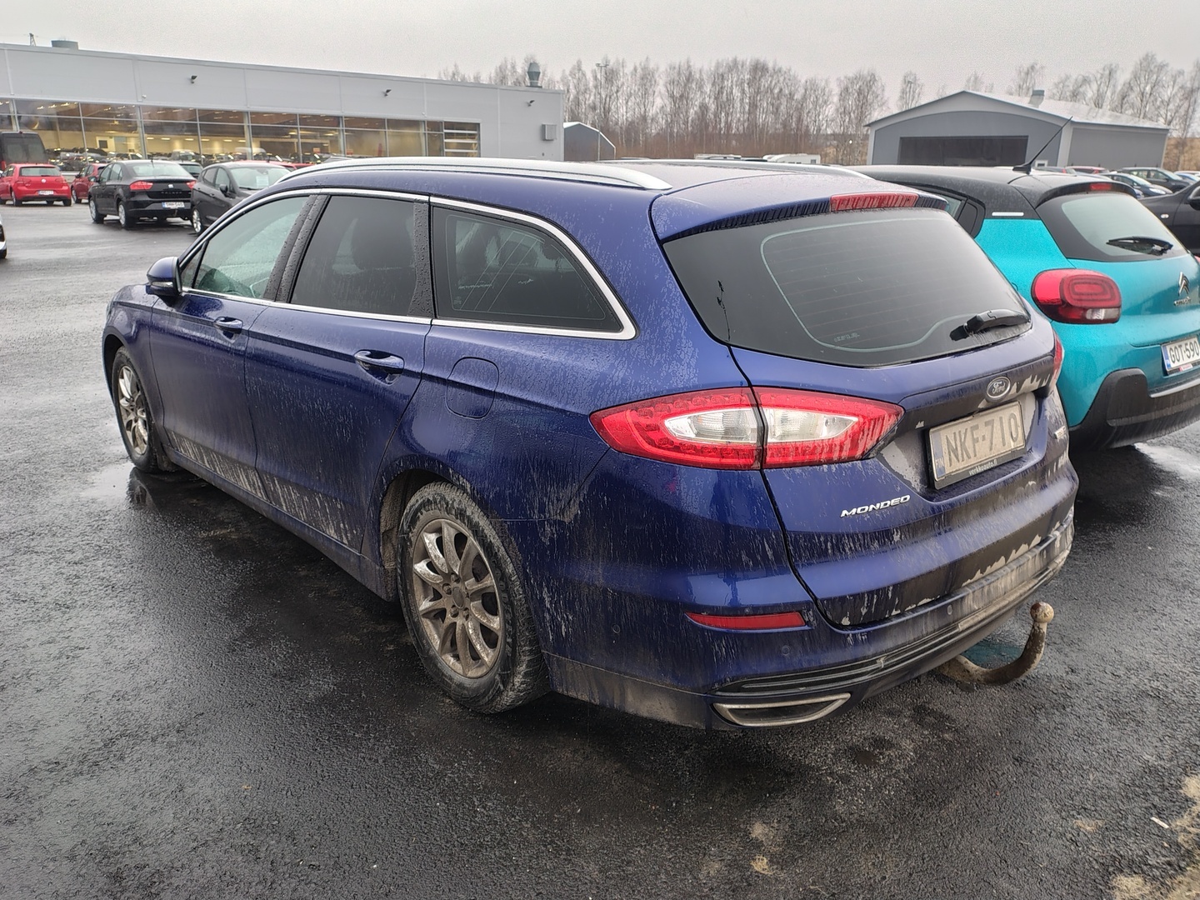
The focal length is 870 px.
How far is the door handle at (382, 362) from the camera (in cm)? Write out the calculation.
Endpoints: (354, 359), (404, 364)
True size ≈ 13.9 cm
Size in the image = √((404 − 354)² + (364 − 359)²) = 50 px
Depth = focal length × true size / size in the image = 870 × 13.9 / 50 = 241.9 cm
